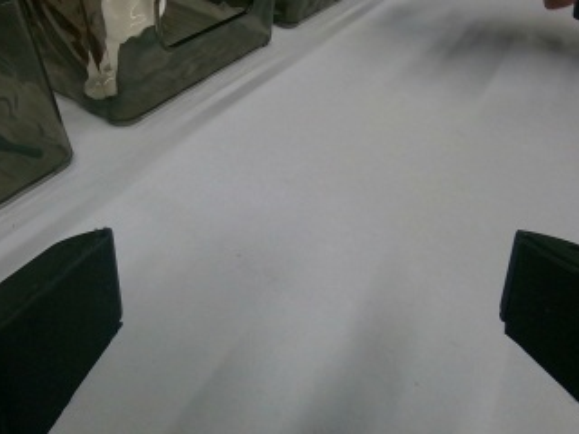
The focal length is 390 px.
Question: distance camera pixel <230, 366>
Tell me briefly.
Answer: I'd say 13.3 centimeters.

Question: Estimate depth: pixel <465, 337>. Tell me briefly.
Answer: That's 15.2 centimeters.

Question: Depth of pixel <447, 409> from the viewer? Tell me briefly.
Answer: Somewhere near 13.3 centimeters.

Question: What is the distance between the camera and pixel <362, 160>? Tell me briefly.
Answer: The camera is 21.7 centimeters from pixel <362, 160>.

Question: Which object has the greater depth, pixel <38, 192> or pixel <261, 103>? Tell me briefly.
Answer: Pixel <261, 103>.

